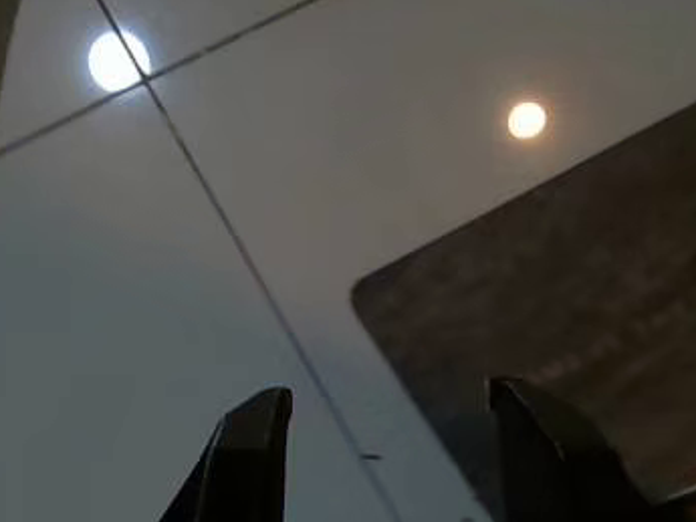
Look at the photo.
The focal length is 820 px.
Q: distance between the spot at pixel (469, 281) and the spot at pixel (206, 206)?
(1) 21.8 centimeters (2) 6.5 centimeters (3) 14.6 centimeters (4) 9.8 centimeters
1

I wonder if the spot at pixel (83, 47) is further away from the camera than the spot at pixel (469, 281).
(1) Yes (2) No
2

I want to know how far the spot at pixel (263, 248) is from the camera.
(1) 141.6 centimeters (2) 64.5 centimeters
2

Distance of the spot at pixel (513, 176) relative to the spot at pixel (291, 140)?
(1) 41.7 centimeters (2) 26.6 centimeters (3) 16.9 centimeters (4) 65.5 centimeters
3

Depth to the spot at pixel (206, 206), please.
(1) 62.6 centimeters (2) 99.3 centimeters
1

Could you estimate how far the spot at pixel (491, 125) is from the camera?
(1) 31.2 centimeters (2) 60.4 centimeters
2

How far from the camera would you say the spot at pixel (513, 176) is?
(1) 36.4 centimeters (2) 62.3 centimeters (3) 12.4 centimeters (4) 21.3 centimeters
2

